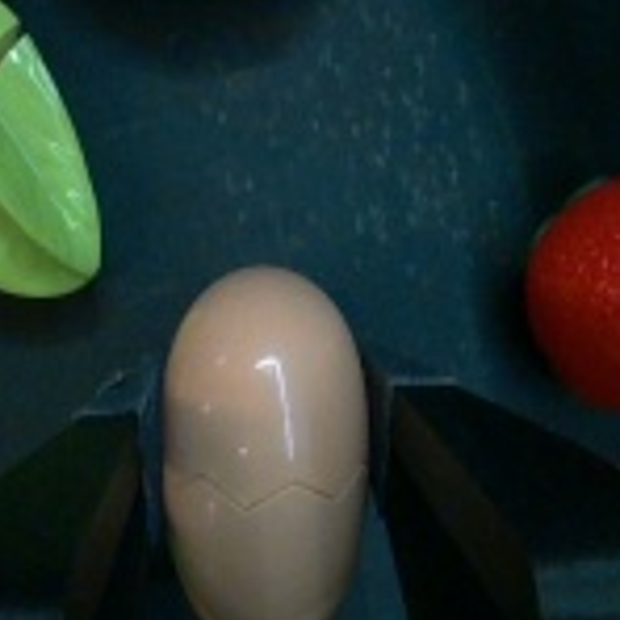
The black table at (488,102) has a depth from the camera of 194 mm.
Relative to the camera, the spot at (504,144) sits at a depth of 193 mm.
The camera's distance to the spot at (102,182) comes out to 179 mm.
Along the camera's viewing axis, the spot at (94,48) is 181 mm out.
